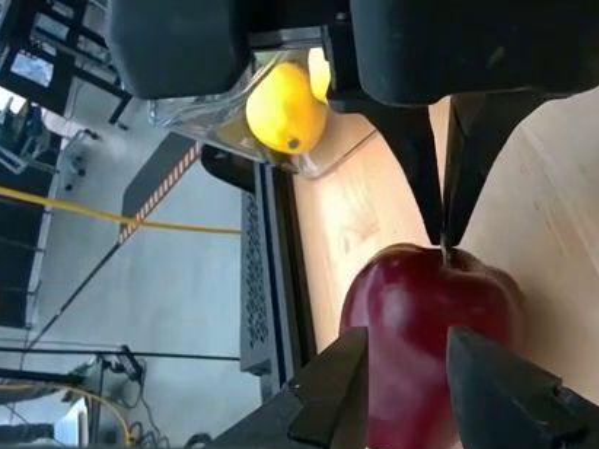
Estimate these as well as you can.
[request] how far left-right is the dark red apple at (x=421, y=292) relative to the hand
Measure in m.
[reply] right by 0.006
[request] what depth is the dark red apple at (x=421, y=292) at
Measure in m. Number only.
[reply] 0.159
